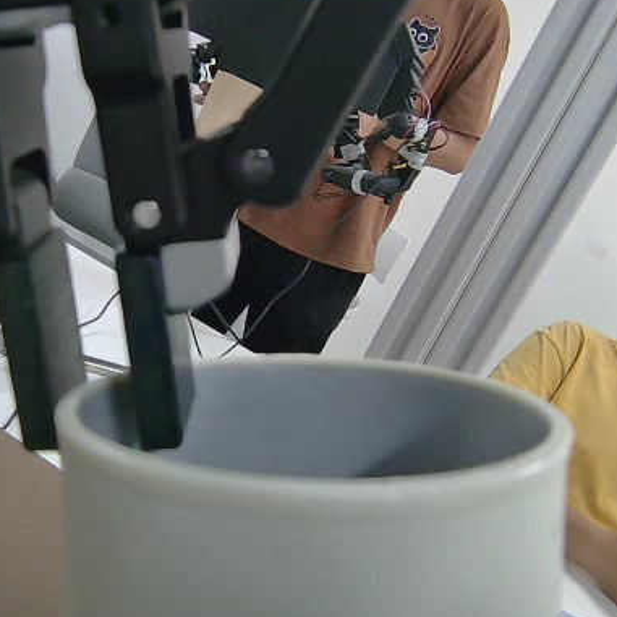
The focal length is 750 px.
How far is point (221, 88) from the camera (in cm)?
113.3
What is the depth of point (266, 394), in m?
0.17
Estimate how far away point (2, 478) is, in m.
0.52
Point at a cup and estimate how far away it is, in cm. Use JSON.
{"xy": [336, 497], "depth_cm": 9.5}
